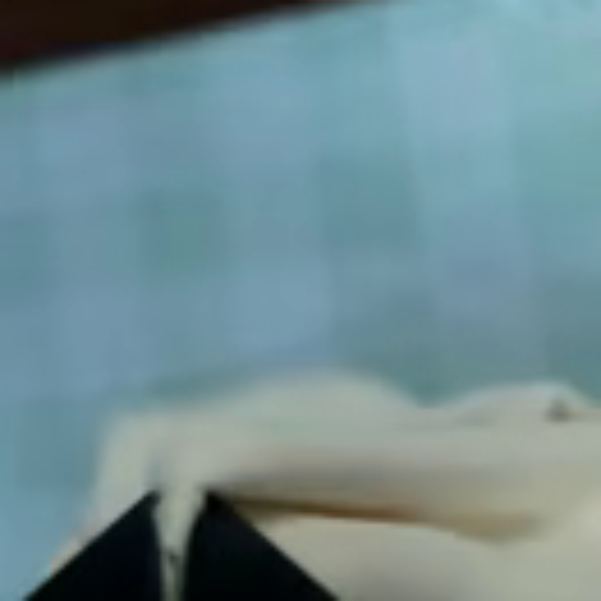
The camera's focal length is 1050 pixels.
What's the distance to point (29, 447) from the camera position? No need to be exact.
About 44cm.
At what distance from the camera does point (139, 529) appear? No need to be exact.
About 17cm.
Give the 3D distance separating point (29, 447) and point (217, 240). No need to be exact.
About 12cm.
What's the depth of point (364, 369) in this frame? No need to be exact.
About 43cm.
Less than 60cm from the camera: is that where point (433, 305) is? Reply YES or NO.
YES.
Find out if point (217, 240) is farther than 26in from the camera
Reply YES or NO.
NO.
